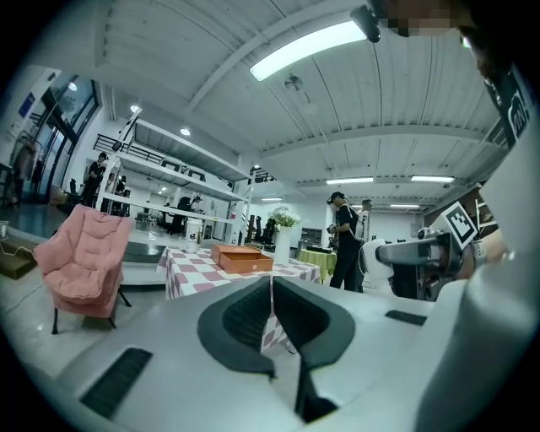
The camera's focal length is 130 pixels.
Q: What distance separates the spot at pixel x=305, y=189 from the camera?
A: Estimated at 4555 mm.
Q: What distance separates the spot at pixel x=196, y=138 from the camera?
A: Estimated at 2388 mm.
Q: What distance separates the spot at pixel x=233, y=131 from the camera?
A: Estimated at 2383 mm.
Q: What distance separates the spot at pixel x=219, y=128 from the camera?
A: Estimated at 2170 mm.
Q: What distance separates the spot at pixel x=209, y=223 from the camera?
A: Estimated at 4386 mm.
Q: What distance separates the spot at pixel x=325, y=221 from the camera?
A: Estimated at 4577 mm.
